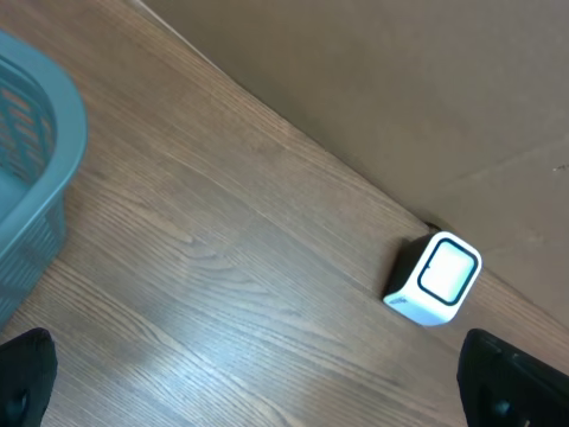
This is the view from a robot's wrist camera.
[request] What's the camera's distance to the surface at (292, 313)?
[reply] It's about 0.552 meters away.
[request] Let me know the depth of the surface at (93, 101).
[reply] It's roughly 0.535 meters from the lens.
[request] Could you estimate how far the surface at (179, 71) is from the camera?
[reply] Roughly 0.600 meters.
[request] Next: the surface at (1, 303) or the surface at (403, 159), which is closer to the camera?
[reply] The surface at (1, 303) is the nearer one.
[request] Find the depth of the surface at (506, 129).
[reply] Approximately 0.479 meters.
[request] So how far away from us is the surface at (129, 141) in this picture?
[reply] 0.538 meters or so.
